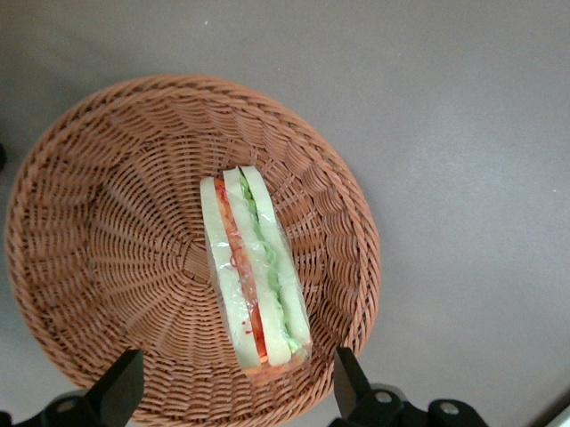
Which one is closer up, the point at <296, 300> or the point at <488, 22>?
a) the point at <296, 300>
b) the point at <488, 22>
a) the point at <296, 300>

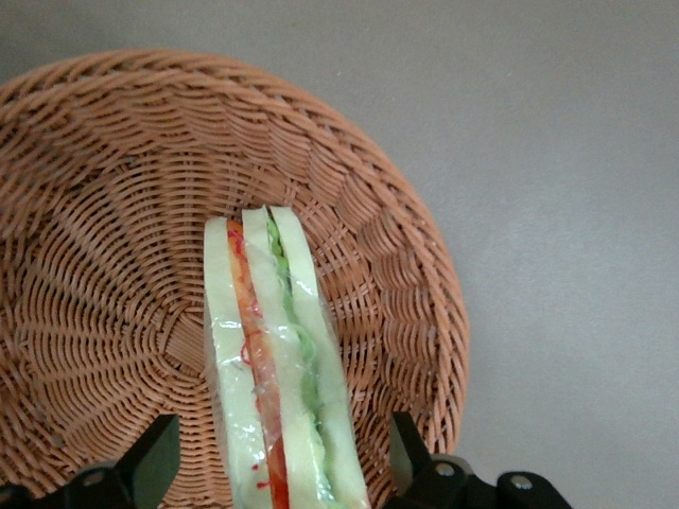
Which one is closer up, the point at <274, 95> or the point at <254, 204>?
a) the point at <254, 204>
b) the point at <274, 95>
b) the point at <274, 95>

